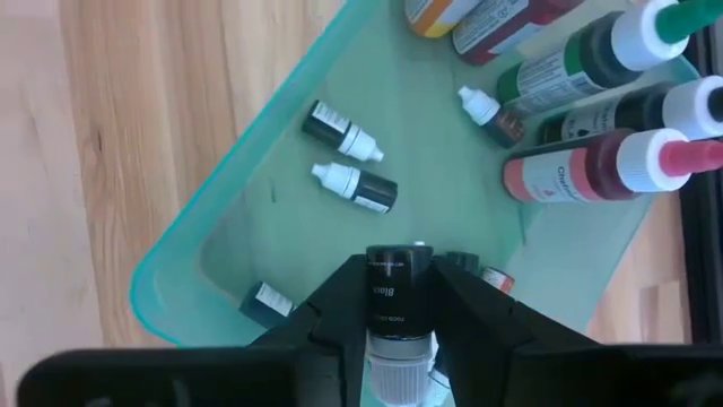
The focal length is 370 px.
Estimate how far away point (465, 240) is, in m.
0.24
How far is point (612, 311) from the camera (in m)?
0.27
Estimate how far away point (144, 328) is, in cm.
19.2
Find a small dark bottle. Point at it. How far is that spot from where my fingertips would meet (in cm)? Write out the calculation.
Where the fingertips would meet: at (398, 269), depth ~ 10.9 cm
Small dark bottle: at (267, 306), depth ~ 18.9 cm
Forward = object depth - fingertip depth = 18.9 - 10.9 = 8.0 cm
Right of the fingertips ~ -6.0 cm
Down from the fingertips ~ 3.3 cm
Distance = sqrt(forward**2 + right**2 + down**2) = sqrt(8.0**2 + (-6.0)**2 + 3.3**2) = 10.5 cm
